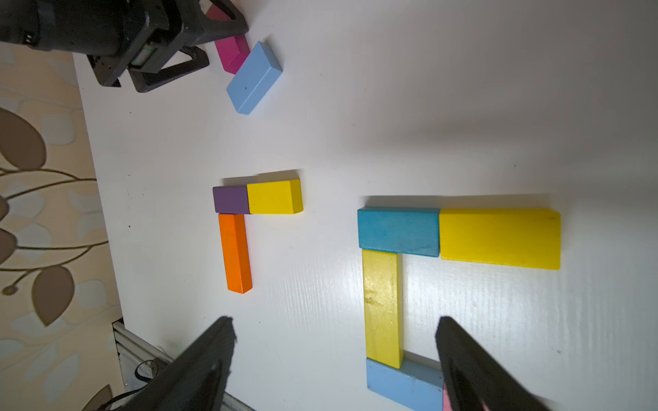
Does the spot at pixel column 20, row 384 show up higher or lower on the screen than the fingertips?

lower

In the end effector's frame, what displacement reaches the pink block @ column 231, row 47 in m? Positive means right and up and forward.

(-0.099, 0.114, 0.198)

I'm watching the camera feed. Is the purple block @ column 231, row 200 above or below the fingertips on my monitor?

above

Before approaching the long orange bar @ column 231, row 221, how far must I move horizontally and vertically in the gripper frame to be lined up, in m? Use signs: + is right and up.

(-0.114, -0.045)

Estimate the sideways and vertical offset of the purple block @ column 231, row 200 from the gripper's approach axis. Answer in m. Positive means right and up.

(-0.111, -0.023)

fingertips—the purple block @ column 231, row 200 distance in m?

0.200

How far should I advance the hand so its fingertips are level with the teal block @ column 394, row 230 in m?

0.079

